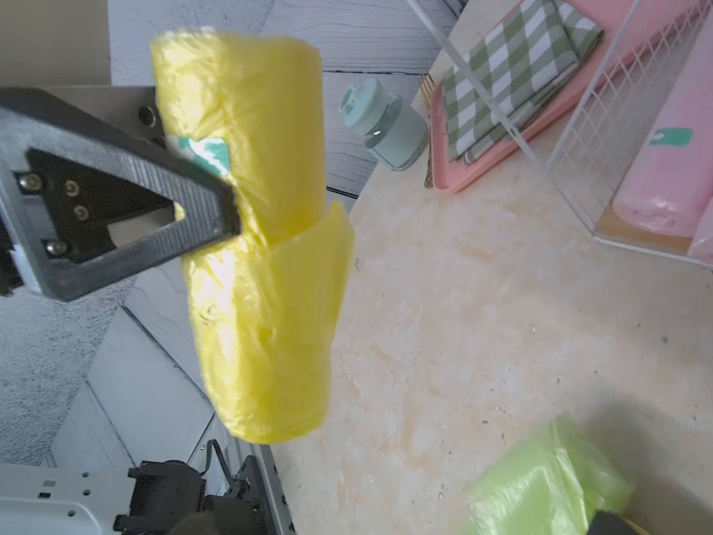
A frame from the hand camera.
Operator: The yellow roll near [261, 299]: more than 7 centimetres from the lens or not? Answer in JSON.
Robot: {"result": true}
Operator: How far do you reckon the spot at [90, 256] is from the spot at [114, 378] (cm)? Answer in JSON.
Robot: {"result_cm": 61.5}
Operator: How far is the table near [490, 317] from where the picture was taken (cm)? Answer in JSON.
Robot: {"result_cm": 33.3}
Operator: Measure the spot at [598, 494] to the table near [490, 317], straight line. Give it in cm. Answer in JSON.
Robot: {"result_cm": 16.9}
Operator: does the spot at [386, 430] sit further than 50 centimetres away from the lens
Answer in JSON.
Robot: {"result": false}
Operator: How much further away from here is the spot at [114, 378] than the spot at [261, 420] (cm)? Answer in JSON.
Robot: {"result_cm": 51.9}
